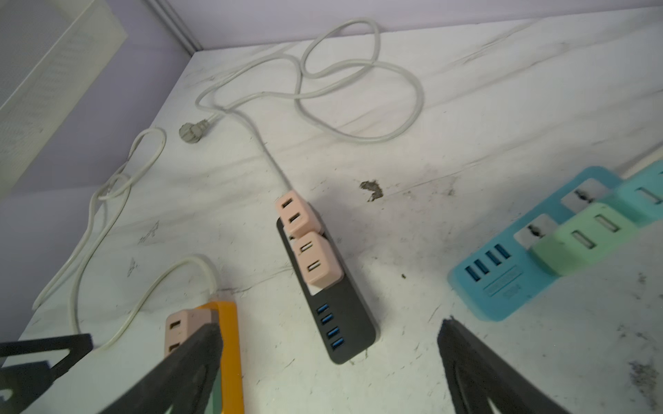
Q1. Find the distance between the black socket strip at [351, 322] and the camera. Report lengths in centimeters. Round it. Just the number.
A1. 22

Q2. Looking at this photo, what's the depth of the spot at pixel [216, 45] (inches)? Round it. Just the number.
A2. 24

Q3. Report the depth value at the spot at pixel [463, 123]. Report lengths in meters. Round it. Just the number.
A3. 0.29

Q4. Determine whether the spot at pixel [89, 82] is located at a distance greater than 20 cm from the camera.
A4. Yes.

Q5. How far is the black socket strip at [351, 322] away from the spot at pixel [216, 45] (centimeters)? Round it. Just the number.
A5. 68

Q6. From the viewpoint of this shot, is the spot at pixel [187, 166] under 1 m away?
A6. Yes.

